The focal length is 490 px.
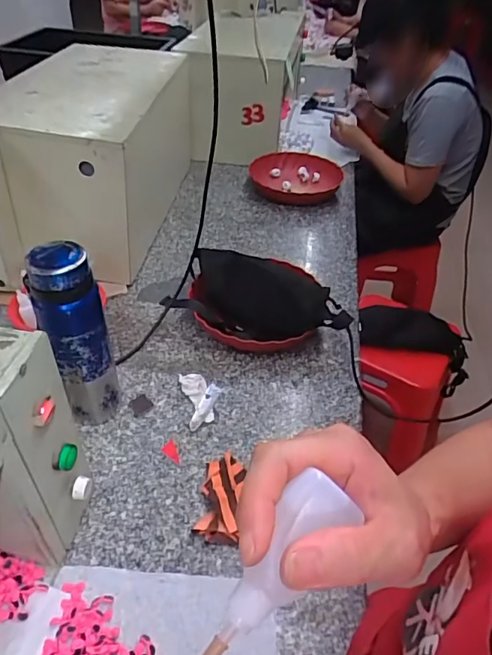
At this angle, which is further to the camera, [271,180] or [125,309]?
[271,180]

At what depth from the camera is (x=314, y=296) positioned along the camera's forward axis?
82.2 cm

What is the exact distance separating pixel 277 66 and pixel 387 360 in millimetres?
826

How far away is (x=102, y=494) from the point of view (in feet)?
2.119

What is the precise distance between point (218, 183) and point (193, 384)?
0.730 m

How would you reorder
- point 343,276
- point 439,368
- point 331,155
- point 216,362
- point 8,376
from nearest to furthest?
point 8,376 → point 216,362 → point 343,276 → point 439,368 → point 331,155

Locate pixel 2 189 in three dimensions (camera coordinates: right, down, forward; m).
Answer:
(-0.401, -0.227, 0.810)

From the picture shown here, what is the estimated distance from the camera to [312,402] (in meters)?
0.779

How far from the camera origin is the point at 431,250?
5.567 ft

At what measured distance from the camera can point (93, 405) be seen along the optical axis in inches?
27.74

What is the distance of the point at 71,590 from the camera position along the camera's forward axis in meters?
0.552

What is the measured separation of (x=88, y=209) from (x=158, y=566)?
59.4 cm

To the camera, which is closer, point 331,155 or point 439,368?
point 439,368

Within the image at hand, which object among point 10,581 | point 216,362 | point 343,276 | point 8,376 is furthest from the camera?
point 343,276

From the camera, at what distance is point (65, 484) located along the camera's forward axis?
0.567 m

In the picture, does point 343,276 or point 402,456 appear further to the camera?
point 402,456

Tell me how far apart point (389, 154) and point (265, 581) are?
1560 mm

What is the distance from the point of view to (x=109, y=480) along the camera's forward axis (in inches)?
26.06

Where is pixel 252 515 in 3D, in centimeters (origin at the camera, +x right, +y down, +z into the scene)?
(0.2, 7.3, 19.1)

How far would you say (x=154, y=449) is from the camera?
2.304 ft

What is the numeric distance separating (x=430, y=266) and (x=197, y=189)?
3.006 ft

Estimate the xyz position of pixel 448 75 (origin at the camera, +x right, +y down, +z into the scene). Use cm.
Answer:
(55.3, -68.8, 134.0)

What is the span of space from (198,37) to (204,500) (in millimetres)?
1233
